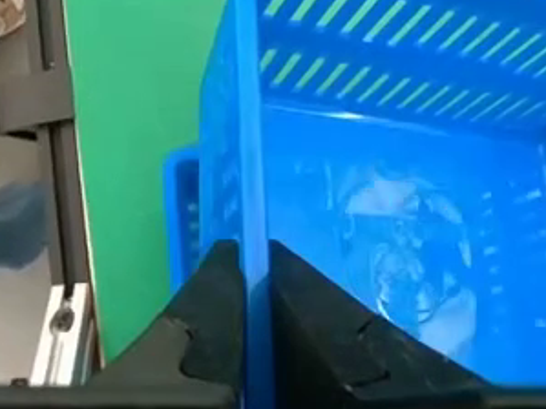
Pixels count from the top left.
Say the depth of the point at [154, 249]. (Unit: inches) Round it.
The depth is 11 in.

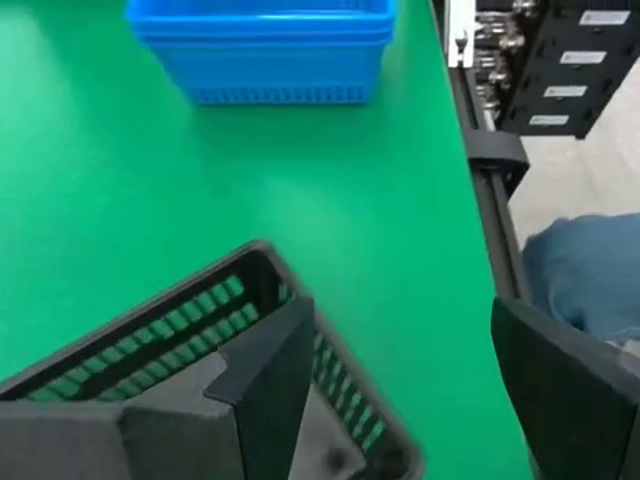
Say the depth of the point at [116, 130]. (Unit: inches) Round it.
The depth is 12 in.

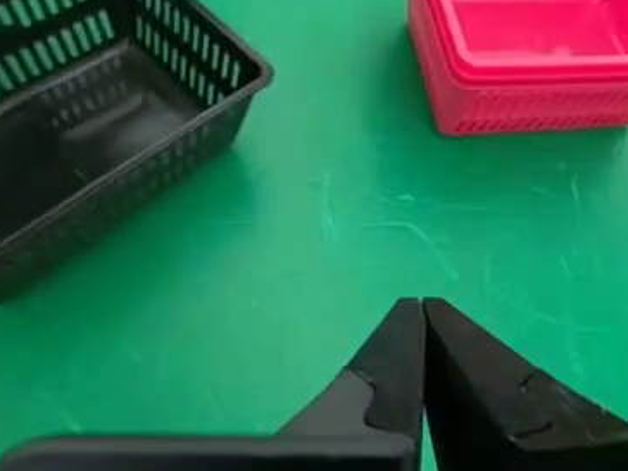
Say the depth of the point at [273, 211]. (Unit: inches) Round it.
The depth is 11 in.

